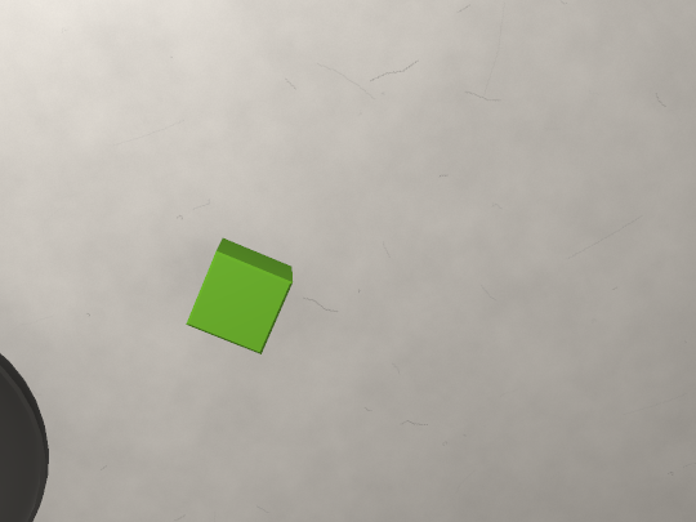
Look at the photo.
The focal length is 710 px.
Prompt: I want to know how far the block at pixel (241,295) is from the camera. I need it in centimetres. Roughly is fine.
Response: 41 cm

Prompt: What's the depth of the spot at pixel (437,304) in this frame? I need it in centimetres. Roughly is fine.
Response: 47 cm

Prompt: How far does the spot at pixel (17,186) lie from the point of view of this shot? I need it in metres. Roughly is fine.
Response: 0.43 m

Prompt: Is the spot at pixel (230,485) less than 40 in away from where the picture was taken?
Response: yes

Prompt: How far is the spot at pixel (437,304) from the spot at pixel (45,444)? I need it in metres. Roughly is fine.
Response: 0.26 m

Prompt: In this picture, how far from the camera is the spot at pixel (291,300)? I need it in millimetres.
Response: 459 mm

